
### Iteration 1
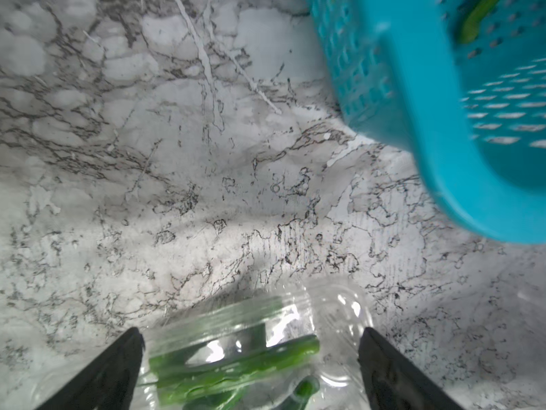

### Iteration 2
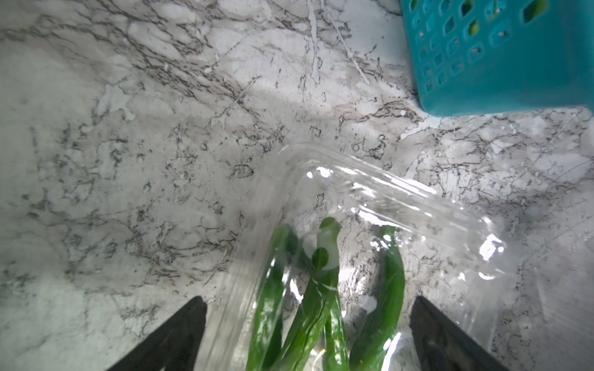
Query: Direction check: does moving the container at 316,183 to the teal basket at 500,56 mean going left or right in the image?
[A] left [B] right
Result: B
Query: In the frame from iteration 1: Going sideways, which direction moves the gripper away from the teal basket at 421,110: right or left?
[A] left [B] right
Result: A
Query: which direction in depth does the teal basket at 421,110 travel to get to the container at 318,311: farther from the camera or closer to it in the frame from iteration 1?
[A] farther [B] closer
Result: A
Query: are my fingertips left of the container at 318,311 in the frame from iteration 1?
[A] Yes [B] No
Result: A
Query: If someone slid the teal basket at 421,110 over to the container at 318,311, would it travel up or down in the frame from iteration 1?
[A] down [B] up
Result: A
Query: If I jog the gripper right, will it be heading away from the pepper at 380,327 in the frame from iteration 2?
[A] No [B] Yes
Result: A
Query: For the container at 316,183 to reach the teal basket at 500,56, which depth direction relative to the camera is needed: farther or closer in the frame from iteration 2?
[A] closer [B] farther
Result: A
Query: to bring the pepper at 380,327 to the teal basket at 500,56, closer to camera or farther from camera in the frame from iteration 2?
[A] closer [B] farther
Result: A
